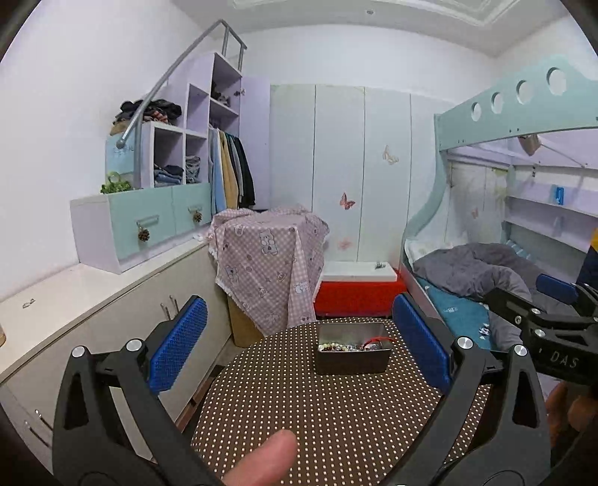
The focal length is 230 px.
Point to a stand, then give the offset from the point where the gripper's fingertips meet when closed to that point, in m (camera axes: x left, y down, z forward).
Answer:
(267, 261), offset (0.165, 0.118, 1.045)

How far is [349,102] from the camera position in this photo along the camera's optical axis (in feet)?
5.27

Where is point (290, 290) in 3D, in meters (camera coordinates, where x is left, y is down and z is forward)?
(0.051, 0.303, 1.177)

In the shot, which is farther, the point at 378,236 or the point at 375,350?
the point at 378,236

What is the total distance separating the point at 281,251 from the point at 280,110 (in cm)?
119.1

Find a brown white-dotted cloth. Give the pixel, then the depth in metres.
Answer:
(336, 411), 0.298 metres

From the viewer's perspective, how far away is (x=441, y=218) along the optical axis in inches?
66.95

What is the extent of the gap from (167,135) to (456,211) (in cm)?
216.8

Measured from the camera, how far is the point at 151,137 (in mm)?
774

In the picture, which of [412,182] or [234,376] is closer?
[234,376]

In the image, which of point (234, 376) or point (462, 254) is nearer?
point (234, 376)

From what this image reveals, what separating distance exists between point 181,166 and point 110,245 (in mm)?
557

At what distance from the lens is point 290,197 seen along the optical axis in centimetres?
182.7

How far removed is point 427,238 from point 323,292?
0.99 metres

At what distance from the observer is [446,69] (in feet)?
4.57

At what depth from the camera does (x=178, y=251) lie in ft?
3.07

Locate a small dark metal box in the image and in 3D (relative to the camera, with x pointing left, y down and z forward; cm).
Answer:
[353,354], at (-9.7, 22.2, 36.8)

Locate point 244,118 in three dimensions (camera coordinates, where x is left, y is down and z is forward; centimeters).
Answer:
(43.6, -89.3, 163.6)

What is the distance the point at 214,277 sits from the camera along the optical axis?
118.0 centimetres

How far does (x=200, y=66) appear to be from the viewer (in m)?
1.12
